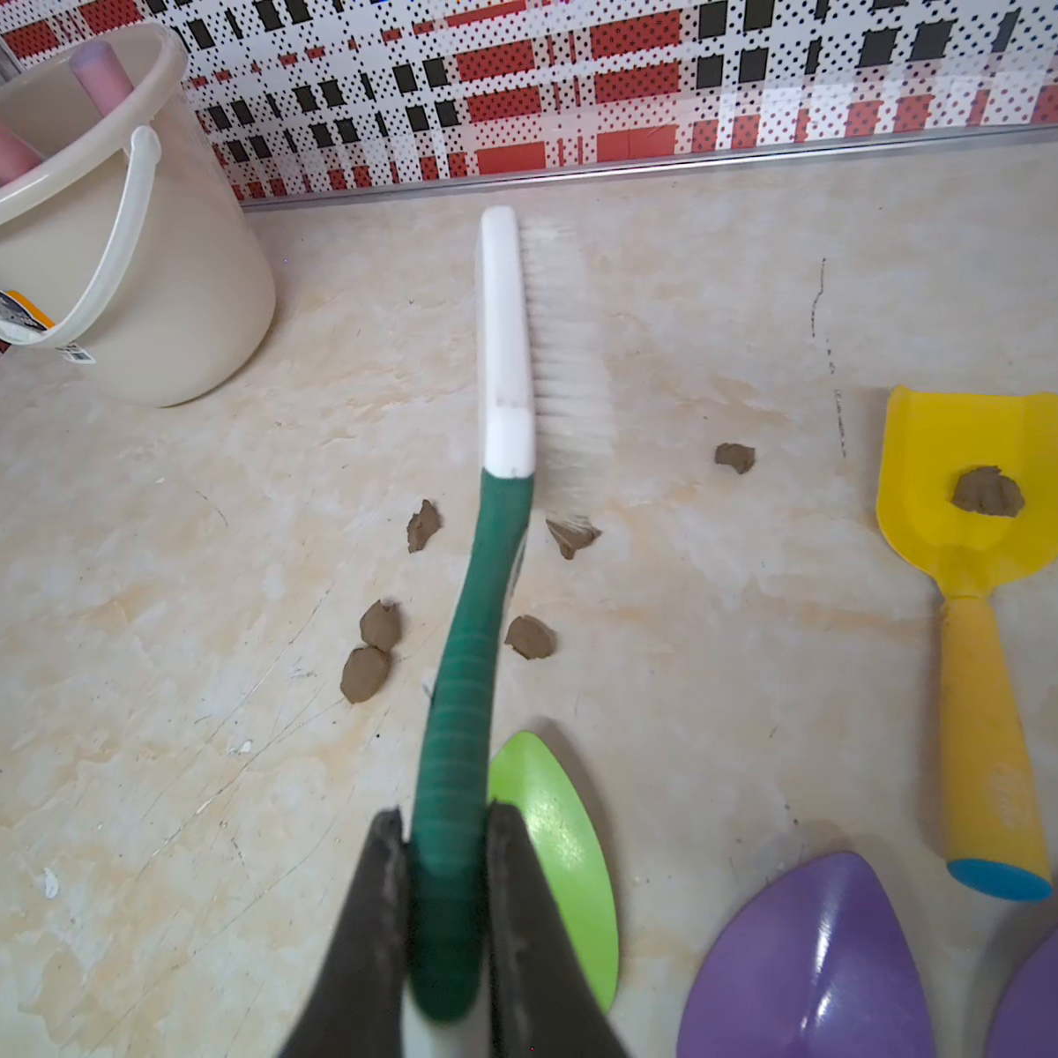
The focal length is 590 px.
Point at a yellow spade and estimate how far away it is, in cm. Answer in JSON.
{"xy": [949, 435], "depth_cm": 27.8}
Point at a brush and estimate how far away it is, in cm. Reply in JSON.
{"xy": [544, 380], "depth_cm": 13.0}
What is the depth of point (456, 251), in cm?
49.2
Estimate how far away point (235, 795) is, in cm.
30.7
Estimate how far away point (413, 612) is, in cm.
33.1
